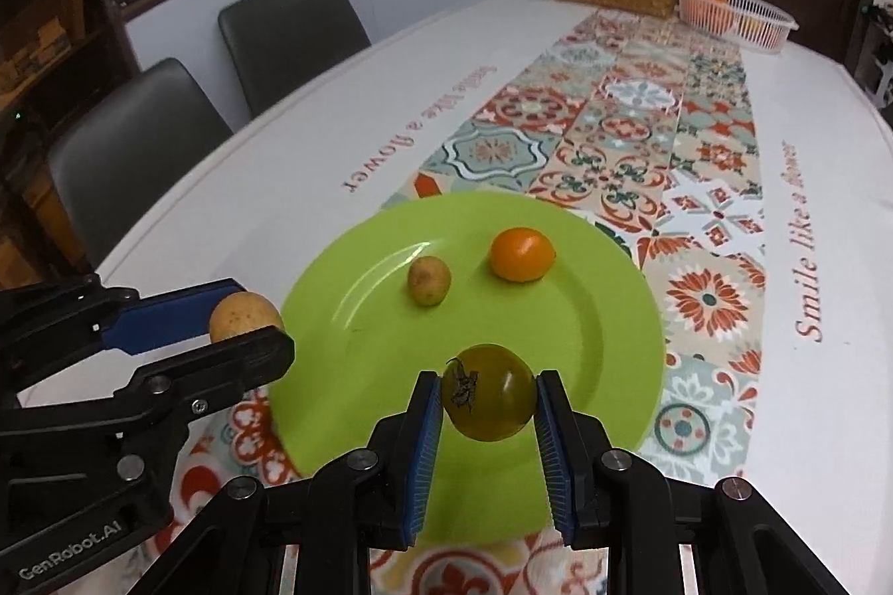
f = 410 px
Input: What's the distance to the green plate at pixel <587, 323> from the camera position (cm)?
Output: 22.4 cm
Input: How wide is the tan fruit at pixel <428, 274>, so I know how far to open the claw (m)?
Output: 0.025 m
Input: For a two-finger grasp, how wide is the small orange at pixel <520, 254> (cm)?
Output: 3.8 cm
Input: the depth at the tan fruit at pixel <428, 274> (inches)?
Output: 9.0 in
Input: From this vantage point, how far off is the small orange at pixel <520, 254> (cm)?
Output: 23.3 cm
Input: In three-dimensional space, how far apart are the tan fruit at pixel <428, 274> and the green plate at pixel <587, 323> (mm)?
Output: 93 mm
